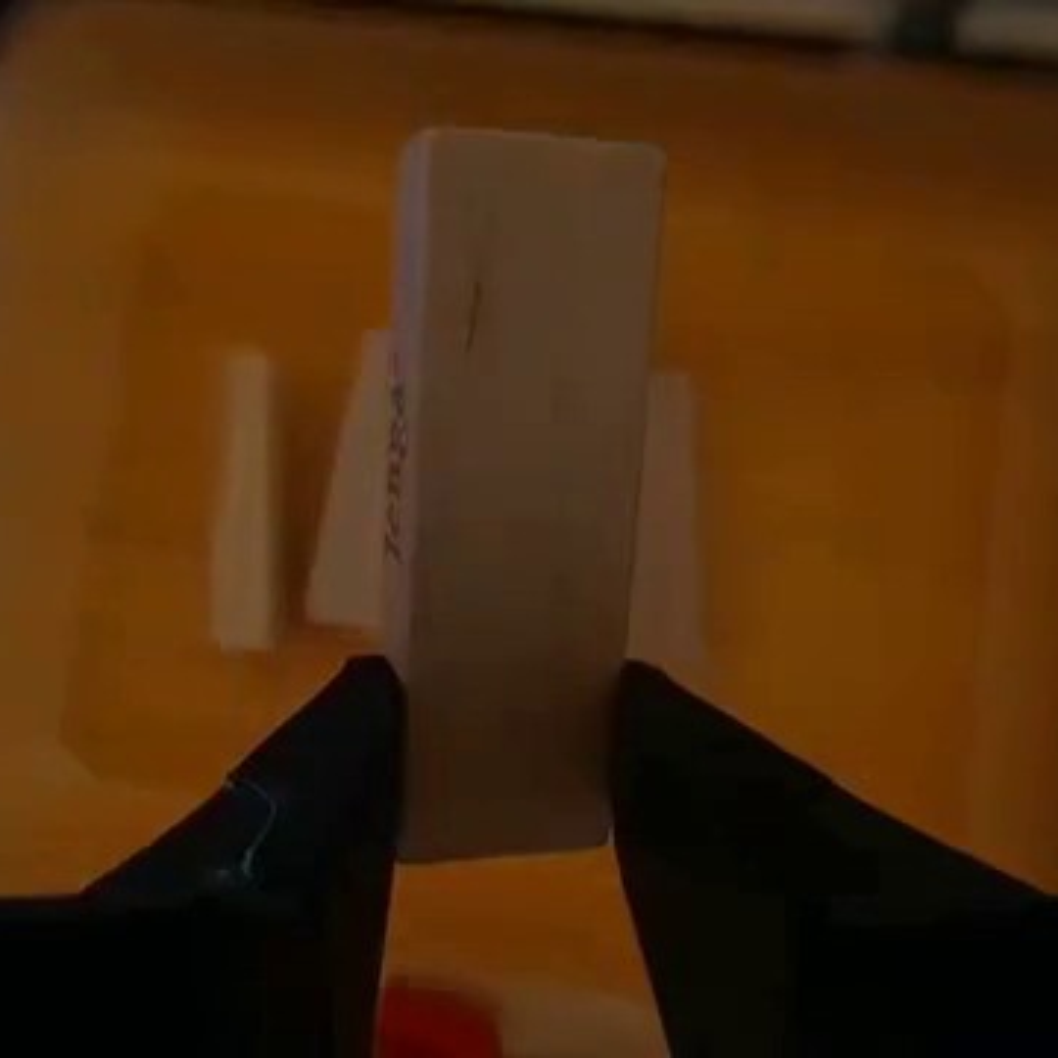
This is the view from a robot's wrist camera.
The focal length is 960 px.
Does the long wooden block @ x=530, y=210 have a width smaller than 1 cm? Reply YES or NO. NO
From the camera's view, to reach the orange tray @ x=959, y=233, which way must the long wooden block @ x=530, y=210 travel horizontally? right
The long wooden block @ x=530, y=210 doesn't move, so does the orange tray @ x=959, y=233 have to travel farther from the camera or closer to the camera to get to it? closer
